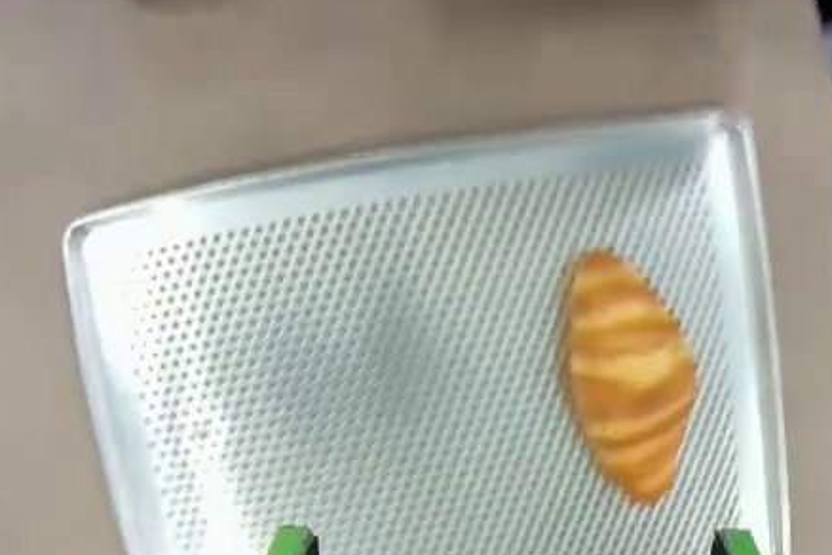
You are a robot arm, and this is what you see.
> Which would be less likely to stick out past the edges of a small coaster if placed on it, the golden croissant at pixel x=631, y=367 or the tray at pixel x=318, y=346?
The golden croissant.
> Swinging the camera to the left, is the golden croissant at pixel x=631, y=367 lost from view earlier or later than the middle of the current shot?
Earlier.
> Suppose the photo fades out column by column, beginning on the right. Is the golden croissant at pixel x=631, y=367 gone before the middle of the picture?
Yes.
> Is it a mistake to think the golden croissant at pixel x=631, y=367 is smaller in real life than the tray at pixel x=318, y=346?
No.
